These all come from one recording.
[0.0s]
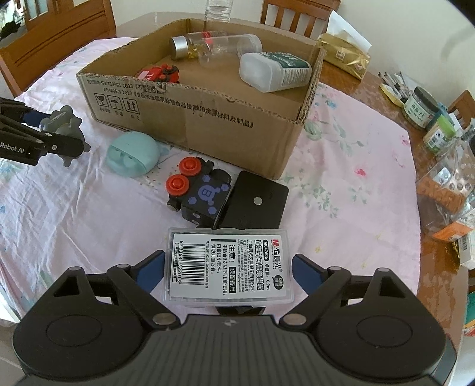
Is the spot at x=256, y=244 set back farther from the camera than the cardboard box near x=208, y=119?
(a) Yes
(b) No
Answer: b
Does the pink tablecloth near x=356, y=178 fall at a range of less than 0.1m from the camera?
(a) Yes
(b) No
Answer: b
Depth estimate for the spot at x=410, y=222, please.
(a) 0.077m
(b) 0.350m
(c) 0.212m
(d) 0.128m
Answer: c
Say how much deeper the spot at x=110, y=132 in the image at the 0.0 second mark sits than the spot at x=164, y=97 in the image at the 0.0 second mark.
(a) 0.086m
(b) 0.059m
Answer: b
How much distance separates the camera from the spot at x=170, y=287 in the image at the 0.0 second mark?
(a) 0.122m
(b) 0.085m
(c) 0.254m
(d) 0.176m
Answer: a
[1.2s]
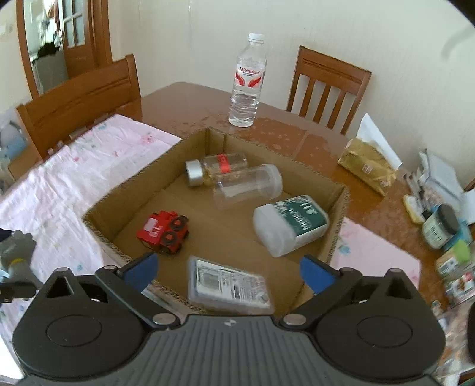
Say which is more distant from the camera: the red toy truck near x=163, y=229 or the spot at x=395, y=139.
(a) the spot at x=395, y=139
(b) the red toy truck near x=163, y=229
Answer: a
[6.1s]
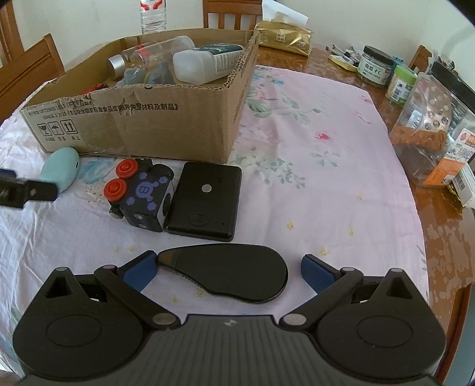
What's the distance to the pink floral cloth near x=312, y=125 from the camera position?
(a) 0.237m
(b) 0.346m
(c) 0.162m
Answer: a
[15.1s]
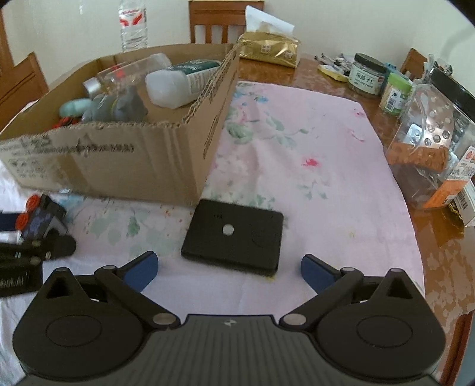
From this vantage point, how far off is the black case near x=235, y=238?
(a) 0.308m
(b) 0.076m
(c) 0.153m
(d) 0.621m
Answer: c
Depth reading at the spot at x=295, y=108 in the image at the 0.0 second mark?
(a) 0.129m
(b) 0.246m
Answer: b
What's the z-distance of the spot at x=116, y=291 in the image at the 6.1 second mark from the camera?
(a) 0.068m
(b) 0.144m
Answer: a
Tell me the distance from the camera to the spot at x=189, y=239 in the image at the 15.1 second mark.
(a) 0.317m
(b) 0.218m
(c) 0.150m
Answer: c
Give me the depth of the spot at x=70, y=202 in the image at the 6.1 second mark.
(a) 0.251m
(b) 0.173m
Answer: b
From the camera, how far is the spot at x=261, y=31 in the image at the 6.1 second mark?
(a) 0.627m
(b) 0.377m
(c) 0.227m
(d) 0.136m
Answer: b
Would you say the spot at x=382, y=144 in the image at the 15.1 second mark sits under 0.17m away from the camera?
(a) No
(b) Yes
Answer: a
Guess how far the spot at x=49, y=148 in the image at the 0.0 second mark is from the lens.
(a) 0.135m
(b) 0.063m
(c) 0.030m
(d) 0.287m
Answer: a
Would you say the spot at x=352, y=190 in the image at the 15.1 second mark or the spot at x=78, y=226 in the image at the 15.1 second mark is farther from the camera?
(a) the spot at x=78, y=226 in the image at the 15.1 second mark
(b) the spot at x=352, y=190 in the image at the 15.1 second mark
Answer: b
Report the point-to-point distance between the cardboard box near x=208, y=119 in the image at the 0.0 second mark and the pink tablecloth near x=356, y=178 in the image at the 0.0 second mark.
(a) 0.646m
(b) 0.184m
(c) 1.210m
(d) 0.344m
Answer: b
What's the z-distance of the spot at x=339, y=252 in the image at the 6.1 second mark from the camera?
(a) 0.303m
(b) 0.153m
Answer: b
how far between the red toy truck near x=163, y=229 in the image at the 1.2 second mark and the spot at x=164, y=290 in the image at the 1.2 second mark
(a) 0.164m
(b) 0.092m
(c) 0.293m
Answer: b
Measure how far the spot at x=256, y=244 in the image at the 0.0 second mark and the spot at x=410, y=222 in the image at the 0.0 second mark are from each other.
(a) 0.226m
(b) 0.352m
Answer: a
